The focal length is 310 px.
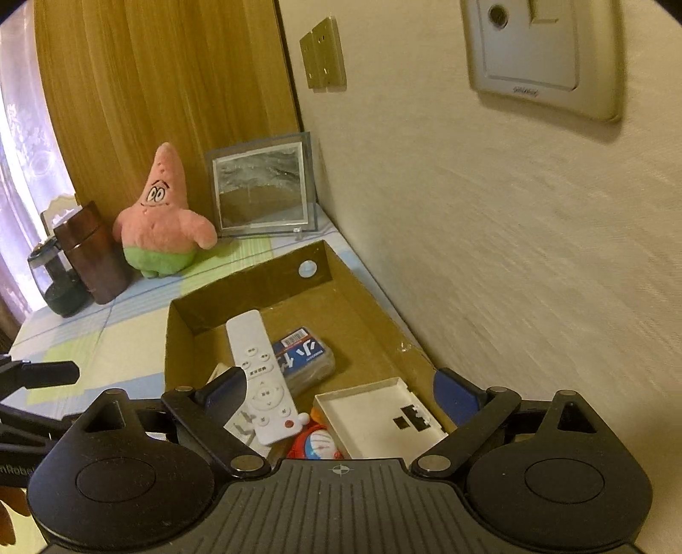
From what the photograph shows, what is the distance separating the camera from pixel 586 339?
0.370ft

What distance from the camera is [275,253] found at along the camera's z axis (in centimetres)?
52.5

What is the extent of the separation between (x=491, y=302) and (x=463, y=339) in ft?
0.195

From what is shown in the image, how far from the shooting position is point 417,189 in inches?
9.26

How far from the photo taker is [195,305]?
1.223 feet

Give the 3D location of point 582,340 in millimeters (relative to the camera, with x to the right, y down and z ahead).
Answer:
(113, 21, 116)

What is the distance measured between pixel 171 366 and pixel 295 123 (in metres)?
0.504

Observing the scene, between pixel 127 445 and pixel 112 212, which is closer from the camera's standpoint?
pixel 127 445

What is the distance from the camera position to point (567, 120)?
86 mm

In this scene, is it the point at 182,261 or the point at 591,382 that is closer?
the point at 591,382

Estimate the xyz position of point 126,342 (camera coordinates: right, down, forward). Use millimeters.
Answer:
(-333, 74, 417)

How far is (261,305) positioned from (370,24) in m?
0.346

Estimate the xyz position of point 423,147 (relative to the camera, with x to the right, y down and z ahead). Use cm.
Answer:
(5.9, -10.4, 20.3)

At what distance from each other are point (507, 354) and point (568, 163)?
0.127 metres

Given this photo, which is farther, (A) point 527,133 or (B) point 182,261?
(B) point 182,261

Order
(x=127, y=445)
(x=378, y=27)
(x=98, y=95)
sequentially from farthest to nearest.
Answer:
(x=98, y=95) → (x=378, y=27) → (x=127, y=445)

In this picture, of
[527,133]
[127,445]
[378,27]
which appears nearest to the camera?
[127,445]

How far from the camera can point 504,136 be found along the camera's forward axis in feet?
0.413

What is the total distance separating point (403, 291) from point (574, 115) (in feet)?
0.884

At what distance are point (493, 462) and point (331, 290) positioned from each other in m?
0.369

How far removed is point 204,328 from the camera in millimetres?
392

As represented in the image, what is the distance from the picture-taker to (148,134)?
47.7 centimetres

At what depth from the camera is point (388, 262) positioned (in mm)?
361
